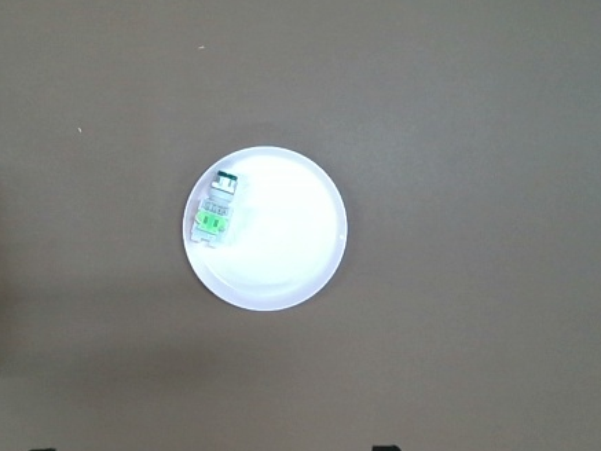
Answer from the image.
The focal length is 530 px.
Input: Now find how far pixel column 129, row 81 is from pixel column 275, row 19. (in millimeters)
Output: 177 millimeters
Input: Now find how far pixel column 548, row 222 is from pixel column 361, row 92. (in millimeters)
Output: 260 millimeters
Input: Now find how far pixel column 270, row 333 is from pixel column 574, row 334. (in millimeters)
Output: 355 millimeters
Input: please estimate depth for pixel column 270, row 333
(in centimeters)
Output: 61.9 centimeters
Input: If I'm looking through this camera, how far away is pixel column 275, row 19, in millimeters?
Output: 608 millimeters
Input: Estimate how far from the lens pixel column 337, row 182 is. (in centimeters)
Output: 61.9 centimeters
